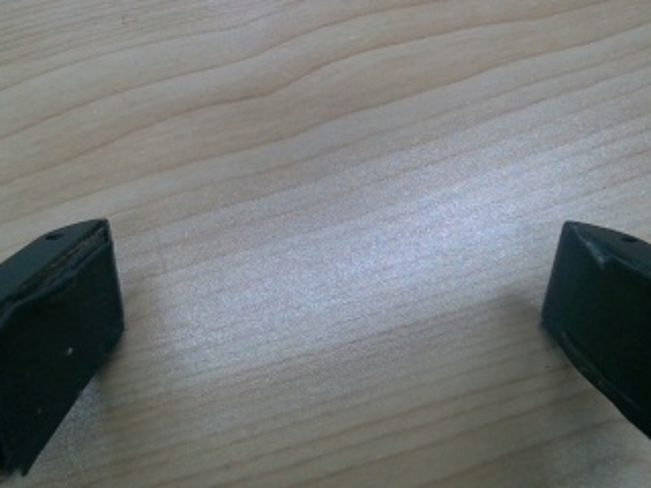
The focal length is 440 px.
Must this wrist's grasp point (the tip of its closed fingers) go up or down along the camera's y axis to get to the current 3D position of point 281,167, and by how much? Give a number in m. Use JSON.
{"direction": "up", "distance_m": 0.022}

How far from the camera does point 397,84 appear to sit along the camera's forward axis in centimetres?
12.6

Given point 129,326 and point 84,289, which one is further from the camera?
point 129,326

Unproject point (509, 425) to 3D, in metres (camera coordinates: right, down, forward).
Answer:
(0.039, 0.038, 0.095)

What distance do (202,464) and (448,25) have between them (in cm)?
13.6

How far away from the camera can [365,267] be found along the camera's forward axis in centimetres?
10.5

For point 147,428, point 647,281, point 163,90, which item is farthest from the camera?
point 163,90

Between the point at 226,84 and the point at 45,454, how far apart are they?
0.099 metres

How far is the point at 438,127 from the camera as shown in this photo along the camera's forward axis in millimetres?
122

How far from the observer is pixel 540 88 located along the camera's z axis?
0.129 metres

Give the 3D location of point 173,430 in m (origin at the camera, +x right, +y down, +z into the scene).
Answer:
(-0.031, 0.038, 0.089)

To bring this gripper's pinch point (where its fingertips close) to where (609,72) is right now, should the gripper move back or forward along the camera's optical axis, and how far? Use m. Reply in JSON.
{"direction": "forward", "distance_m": 0.021}

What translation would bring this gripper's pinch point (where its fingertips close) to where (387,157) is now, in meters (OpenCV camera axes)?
(0.011, -0.025, 0.005)

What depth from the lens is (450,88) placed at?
0.416 feet

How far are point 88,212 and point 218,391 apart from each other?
0.178 feet

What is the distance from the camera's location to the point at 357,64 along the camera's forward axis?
0.419 feet

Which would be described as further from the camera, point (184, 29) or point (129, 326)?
point (184, 29)

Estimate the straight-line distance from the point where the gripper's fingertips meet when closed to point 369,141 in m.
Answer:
0.031

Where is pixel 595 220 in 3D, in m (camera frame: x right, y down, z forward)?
(0.068, -0.006, 0.114)

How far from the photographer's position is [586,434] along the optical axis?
0.095 m

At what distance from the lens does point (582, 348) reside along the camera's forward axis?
0.269 feet

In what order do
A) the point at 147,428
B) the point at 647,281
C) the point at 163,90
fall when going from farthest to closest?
1. the point at 163,90
2. the point at 147,428
3. the point at 647,281

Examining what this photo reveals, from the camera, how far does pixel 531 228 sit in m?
0.112

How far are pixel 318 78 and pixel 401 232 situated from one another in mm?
51

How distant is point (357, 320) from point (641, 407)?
0.172 ft

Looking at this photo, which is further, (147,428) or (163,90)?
(163,90)

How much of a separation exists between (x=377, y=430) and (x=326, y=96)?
86 millimetres
